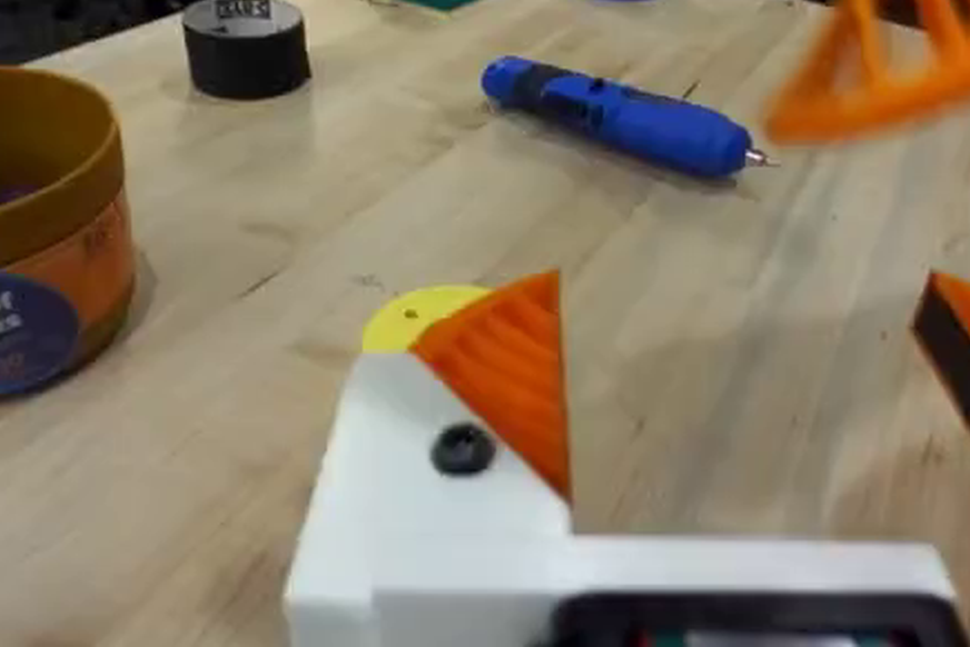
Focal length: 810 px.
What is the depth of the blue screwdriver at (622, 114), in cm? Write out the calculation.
True size ≈ 4.6 cm
Edge pixels: (612, 148), (631, 87)
Size in pixels = √((631 − 612)² + (148 − 87)²) = 64 px
Depth = focal length × true size ÷ size in pixels = 810 × 4.6 ÷ 64 = 58.2 cm
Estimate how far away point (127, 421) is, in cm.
35.0
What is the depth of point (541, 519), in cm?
12.0
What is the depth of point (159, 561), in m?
0.299
